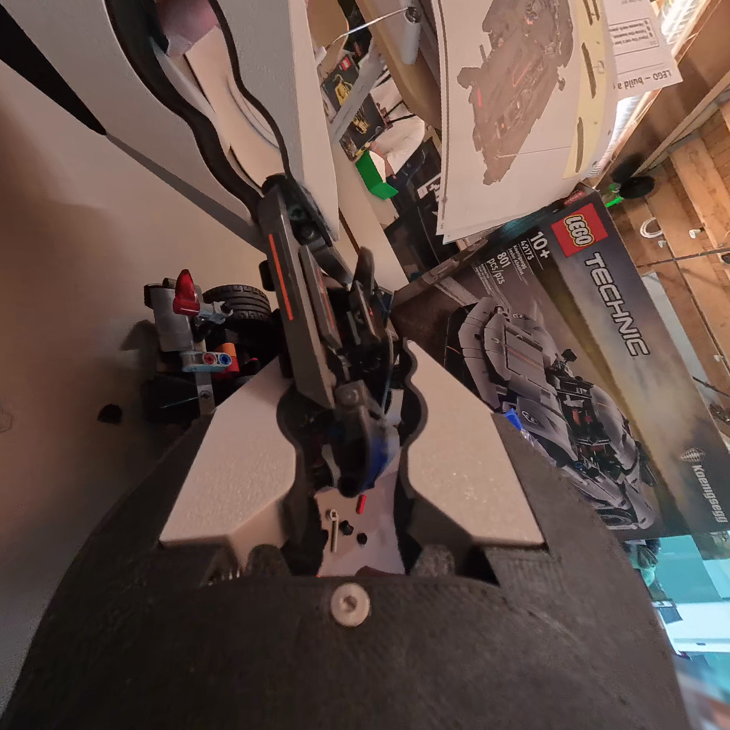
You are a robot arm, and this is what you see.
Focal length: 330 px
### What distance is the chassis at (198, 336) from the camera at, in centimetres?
15.7 centimetres.

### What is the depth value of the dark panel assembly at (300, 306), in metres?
0.097 metres.

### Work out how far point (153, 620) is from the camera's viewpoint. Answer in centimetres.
4.5 centimetres.

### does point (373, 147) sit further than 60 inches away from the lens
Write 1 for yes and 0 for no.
1

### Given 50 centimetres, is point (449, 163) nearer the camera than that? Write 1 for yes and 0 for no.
1

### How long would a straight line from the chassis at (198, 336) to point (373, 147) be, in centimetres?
257.6 centimetres.

